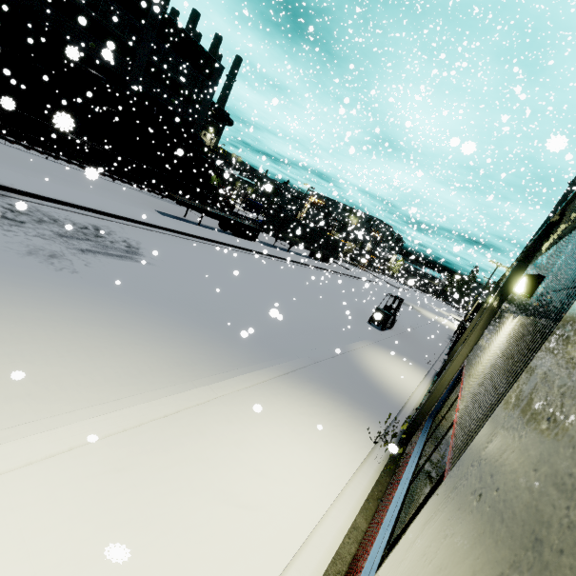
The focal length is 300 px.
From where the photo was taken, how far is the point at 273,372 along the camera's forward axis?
24.1 feet

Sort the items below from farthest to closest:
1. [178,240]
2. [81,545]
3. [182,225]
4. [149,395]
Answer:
1. [182,225]
2. [178,240]
3. [149,395]
4. [81,545]

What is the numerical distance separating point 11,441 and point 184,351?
3705 mm

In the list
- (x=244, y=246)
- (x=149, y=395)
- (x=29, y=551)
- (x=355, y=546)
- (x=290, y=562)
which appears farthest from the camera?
(x=244, y=246)

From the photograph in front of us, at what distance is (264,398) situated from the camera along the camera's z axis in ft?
20.6

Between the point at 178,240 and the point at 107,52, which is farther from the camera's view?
the point at 178,240

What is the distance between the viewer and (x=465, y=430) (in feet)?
8.20

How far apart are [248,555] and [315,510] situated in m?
1.28

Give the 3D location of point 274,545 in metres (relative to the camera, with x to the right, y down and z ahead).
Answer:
(-0.16, 3.07, 3.67)

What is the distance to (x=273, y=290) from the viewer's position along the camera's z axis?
51.8 ft

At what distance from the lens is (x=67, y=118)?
91.3 inches

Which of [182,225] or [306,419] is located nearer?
[306,419]

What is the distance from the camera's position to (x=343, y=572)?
3898mm

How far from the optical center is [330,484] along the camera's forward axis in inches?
196

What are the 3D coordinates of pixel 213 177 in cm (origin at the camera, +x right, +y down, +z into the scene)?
(-1239, -1834, 5029)

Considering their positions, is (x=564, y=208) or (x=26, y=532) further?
(x=564, y=208)

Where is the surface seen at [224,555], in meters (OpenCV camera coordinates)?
(-0.69, 2.88, 3.30)

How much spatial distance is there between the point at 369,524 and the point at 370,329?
537 inches

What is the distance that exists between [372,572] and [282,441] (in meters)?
2.60

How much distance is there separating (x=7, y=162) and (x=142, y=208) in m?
6.99

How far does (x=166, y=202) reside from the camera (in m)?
26.1

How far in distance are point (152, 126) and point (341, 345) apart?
29.1m

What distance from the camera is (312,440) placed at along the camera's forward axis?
5778 millimetres
